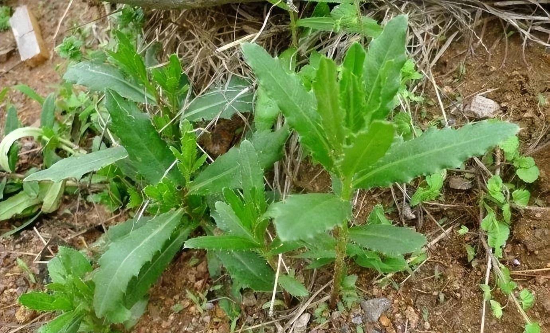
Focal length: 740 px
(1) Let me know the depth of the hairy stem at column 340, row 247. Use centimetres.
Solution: Approximately 44.8 cm
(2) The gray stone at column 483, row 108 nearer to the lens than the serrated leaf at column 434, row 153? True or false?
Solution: False
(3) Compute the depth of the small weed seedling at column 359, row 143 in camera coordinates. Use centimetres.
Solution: Approximately 38.0 cm
